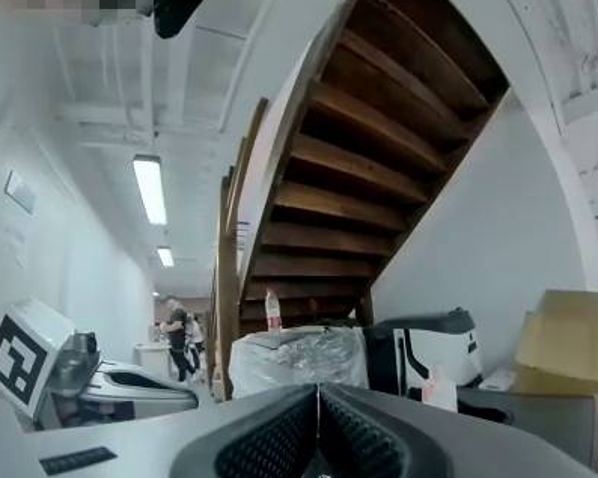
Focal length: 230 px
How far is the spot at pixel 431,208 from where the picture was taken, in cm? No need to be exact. Looks like 159cm.
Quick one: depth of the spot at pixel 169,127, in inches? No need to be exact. I'd say 51in.
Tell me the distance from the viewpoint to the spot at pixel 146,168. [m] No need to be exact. The camera is 1.52m from the spot at pixel 146,168.
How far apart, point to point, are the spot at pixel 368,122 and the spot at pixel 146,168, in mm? Around 1524mm.
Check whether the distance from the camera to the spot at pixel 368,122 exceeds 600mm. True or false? True
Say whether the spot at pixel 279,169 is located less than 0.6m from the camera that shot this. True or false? False
